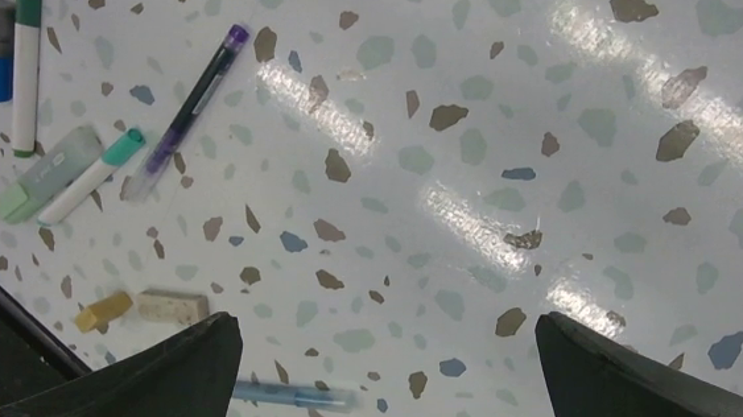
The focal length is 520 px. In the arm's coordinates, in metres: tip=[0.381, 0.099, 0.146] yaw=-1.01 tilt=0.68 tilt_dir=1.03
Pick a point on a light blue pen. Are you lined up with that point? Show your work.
Light blue pen: pixel (268, 393)
Going straight down, the gripper lands at: (480, 223)
Gap right in the image ≈ -0.138 m
Gap up in the image ≈ -0.127 m
Image right, in the arm's axes = (cos(yaw), sin(yaw)) = (cos(-1.01), sin(-1.01)) = (0.532, -0.847)
Image up, in the arm's axes = (-sin(yaw), cos(yaw)) = (0.847, 0.532)
Move = gap right · image right + gap up · image up = -0.138 · (0.532, -0.847) + (-0.127) · (0.847, 0.532) = (-0.181, 0.049) m
Target = tip + move = (0.381, 0.099) + (-0.181, 0.049) = (0.200, 0.148) m
Distance to move = √((-0.181)² + 0.049²) = 0.188 m
Lined up (within 0.02 m)? 0.188 ≥ 0.02, so no
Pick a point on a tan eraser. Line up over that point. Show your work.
Tan eraser: pixel (157, 305)
Going straight down, the gripper lands at: (480, 223)
Gap right in the image ≈ -0.221 m
Gap up in the image ≈ -0.073 m
Image right, in the arm's axes = (cos(yaw), sin(yaw)) = (cos(-1.01), sin(-1.01)) = (0.532, -0.847)
Image up, in the arm's axes = (-sin(yaw), cos(yaw)) = (0.847, 0.532)
Move = gap right · image right + gap up · image up = -0.221 · (0.532, -0.847) + (-0.073) · (0.847, 0.532) = (-0.179, 0.148) m
Target = tip + move = (0.381, 0.099) + (-0.179, 0.148) = (0.202, 0.247) m
Distance to move = √((-0.179)² + 0.148²) = 0.232 m
Lined up before the move (within 0.02 m)? 0.232 ≥ 0.02, so no
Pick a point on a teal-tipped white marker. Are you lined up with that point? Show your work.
Teal-tipped white marker: pixel (28, 11)
Going straight down, the gripper lands at: (480, 223)
Gap right in the image ≈ -0.295 m
Gap up in the image ≈ 0.120 m
Image right, in the arm's axes = (cos(yaw), sin(yaw)) = (cos(-1.01), sin(-1.01)) = (0.532, -0.847)
Image up, in the arm's axes = (-sin(yaw), cos(yaw)) = (0.847, 0.532)
Move = gap right · image right + gap up · image up = -0.295 · (0.532, -0.847) + 0.120 · (0.847, 0.532) = (-0.055, 0.314) m
Target = tip + move = (0.381, 0.099) + (-0.055, 0.314) = (0.326, 0.413) m
Distance to move = √((-0.055)² + 0.314²) = 0.319 m
Lined up (within 0.02 m)? 0.319 ≥ 0.02, so no
